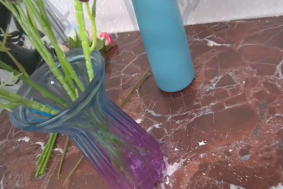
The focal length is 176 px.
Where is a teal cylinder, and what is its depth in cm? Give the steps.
Position in the image: (162, 32)
Opposite edges: (142, 36), (183, 24)
Span in pixels = sqrt((183 - 142)**2 + (36 - 24)**2) = 43 px
Actual span ~ 8.3 cm
Depth = focal length * actual span / span in pixels = 176 * 8.3 / 43 = 34.0 cm
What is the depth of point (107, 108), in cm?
19.5
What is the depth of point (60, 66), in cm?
20.2
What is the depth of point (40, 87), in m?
0.192
